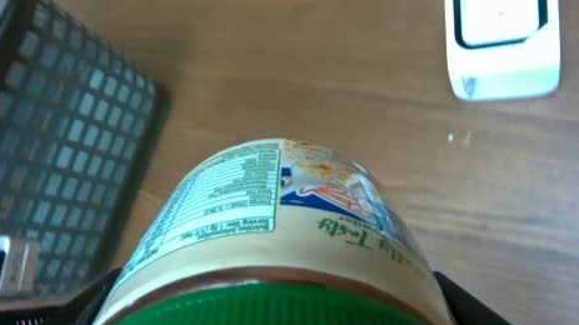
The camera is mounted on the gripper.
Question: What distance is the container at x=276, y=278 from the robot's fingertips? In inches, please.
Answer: 1.3 inches.

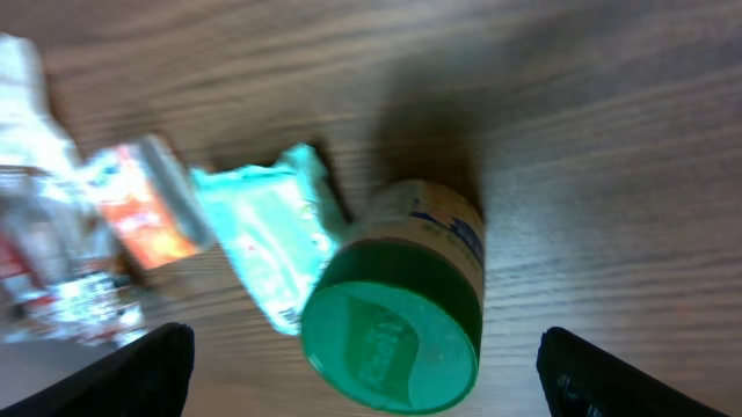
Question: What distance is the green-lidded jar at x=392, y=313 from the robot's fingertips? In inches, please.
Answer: 1.1 inches.

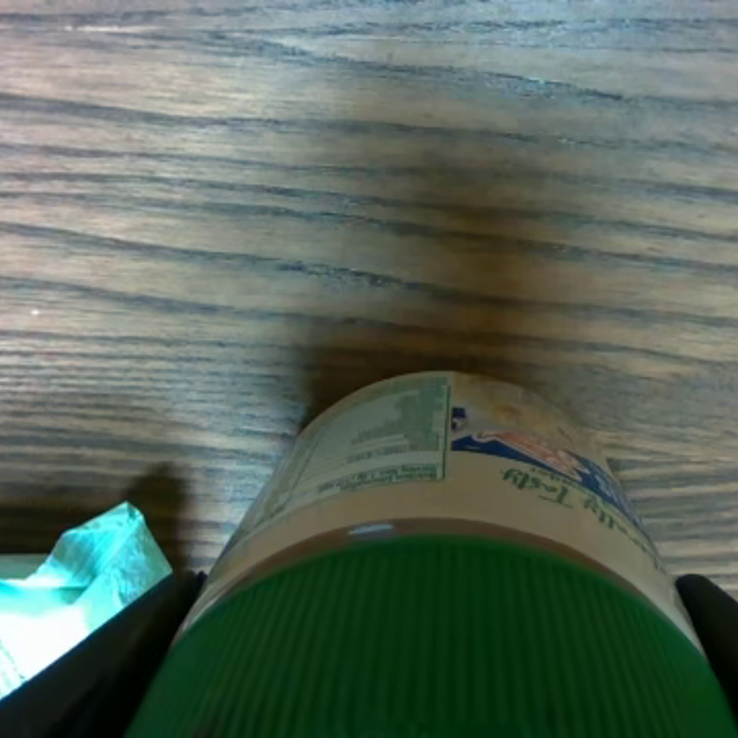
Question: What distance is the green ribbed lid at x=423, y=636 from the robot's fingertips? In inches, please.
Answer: 1.6 inches.

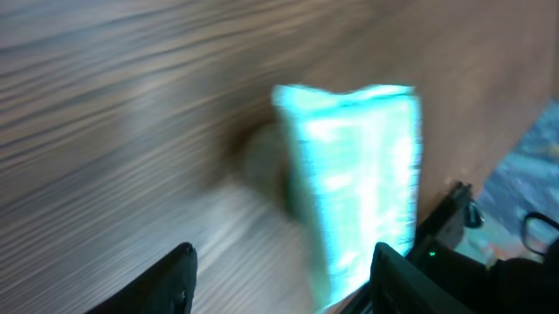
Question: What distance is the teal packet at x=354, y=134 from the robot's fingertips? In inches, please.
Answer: 2.6 inches.

